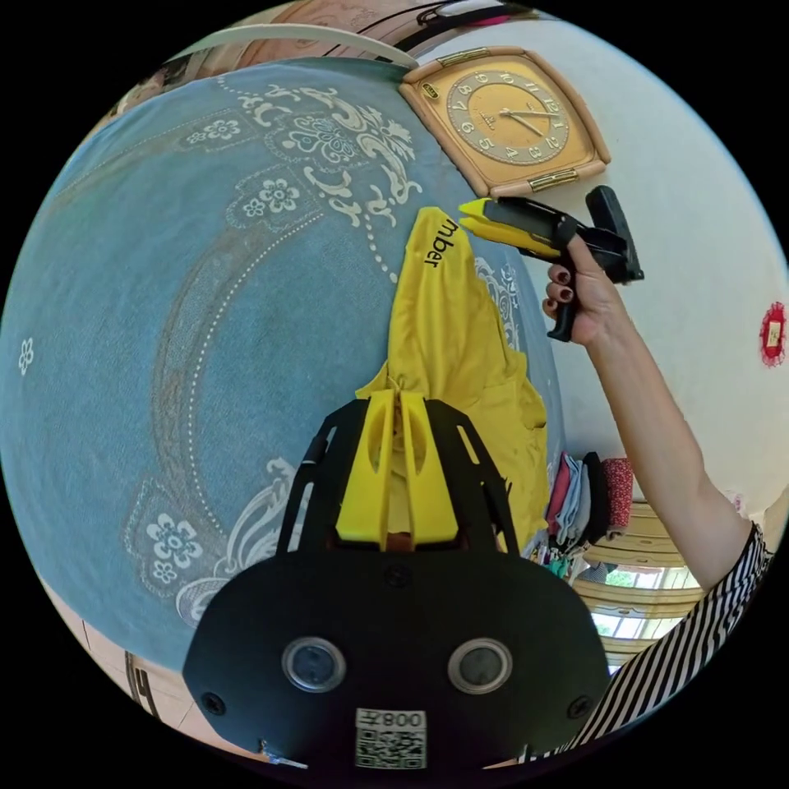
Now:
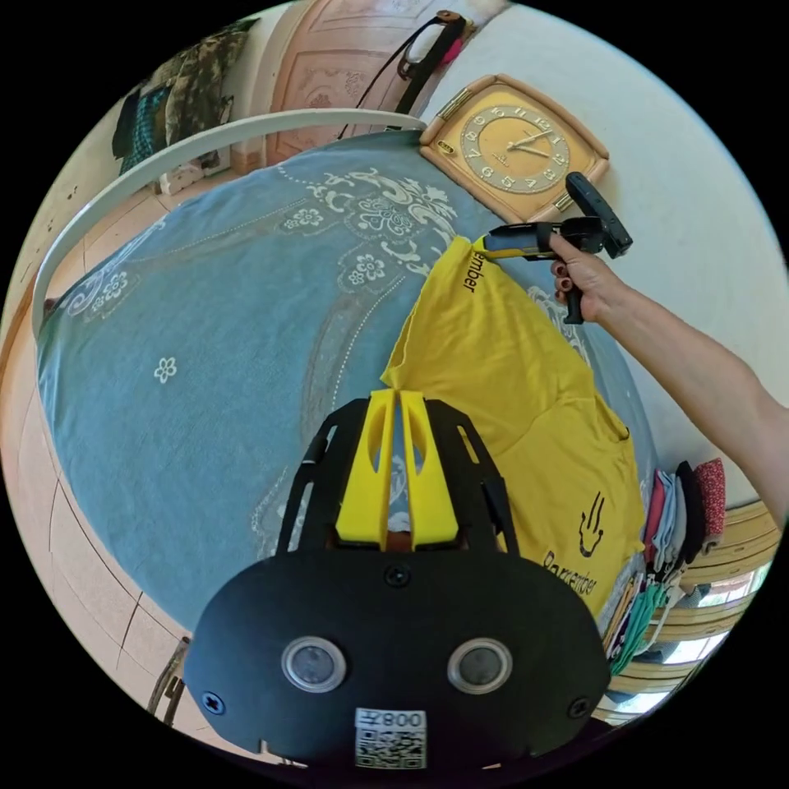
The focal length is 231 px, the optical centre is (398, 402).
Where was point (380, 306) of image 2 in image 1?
[277, 249]
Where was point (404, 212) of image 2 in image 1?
[350, 139]
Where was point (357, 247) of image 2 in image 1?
[270, 169]
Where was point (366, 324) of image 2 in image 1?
[251, 274]
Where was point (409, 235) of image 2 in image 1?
[346, 165]
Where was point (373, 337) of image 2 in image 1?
[257, 294]
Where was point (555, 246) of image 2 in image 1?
moved
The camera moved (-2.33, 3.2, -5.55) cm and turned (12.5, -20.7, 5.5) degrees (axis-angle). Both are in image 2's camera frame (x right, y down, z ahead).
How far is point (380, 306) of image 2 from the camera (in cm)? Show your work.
In image 1: (277, 249)
Lens distortion: too large to triangulate
Depth by eye ≈ 24.6 cm
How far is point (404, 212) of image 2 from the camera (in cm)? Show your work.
In image 1: (350, 139)
Lens distortion: too large to triangulate
Depth by eye ≈ 30.7 cm
